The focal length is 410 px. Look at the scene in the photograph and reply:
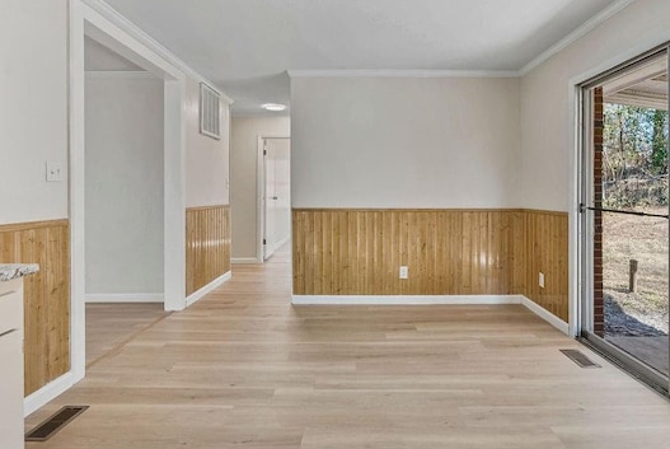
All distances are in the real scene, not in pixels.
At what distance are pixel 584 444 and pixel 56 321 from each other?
276 centimetres

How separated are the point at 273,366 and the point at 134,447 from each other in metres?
0.94

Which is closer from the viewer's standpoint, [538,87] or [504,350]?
[504,350]

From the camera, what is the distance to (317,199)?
4.17 m

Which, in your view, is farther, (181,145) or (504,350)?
(181,145)

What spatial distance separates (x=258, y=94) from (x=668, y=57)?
13.3ft

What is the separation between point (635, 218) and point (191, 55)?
12.0 feet

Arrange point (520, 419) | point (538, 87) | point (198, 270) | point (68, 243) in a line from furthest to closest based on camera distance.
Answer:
point (198, 270)
point (538, 87)
point (68, 243)
point (520, 419)

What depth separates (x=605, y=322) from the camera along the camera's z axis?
2.97 metres

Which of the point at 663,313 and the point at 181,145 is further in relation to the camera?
the point at 181,145

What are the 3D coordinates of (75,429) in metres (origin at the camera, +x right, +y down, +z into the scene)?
(-1.23, 0.97, 2.07)

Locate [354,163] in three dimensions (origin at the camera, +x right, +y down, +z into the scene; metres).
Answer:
(0.20, -0.62, 4.13)

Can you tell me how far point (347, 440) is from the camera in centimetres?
191

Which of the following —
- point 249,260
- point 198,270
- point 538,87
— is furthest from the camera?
point 249,260

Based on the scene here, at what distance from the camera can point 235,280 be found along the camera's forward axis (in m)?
5.38

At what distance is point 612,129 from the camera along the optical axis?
2814 mm

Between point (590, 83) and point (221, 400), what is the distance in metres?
3.25

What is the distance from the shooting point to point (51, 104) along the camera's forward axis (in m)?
2.32

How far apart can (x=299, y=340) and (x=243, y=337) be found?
45cm

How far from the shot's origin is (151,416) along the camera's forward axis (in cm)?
216

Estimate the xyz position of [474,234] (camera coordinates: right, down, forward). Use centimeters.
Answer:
(142, 10, 413)

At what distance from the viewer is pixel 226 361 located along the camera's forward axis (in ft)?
9.26

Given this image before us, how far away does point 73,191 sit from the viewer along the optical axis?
8.19 feet
